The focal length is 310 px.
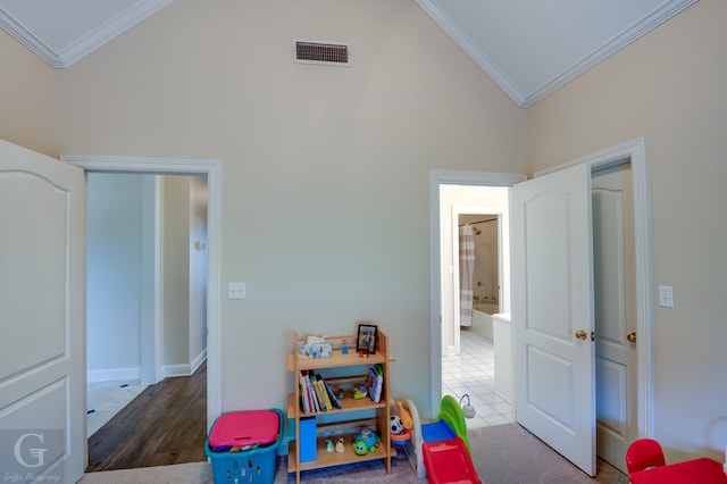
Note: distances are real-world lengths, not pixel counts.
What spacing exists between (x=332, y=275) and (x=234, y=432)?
113cm

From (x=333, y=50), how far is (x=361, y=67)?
24 centimetres

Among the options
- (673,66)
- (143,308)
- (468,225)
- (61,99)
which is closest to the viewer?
(673,66)

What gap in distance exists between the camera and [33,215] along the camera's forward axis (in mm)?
1641

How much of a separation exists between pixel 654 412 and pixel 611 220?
112 cm

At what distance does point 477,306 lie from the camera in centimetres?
609

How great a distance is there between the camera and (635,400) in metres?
1.88

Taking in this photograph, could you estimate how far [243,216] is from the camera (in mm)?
2158

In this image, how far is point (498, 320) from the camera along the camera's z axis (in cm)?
309

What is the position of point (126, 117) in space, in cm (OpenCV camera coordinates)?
(-158, -83, 207)

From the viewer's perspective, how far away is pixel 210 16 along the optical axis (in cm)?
219

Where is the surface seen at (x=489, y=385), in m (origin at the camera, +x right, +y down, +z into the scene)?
(1.33, 1.52, 3.29)

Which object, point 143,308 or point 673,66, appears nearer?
point 673,66

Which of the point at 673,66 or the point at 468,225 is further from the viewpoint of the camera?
the point at 468,225

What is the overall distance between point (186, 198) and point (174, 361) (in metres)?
1.89

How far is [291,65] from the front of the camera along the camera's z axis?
2.26m

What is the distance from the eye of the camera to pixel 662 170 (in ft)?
5.48

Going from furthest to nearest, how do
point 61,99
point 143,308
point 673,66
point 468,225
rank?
point 468,225 > point 143,308 > point 61,99 > point 673,66

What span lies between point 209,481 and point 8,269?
160 centimetres

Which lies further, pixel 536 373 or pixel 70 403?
pixel 536 373

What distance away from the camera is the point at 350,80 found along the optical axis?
91.7 inches

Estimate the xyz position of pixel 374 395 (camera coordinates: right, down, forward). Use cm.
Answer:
(7, 100, 201)

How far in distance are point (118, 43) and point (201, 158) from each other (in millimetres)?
927
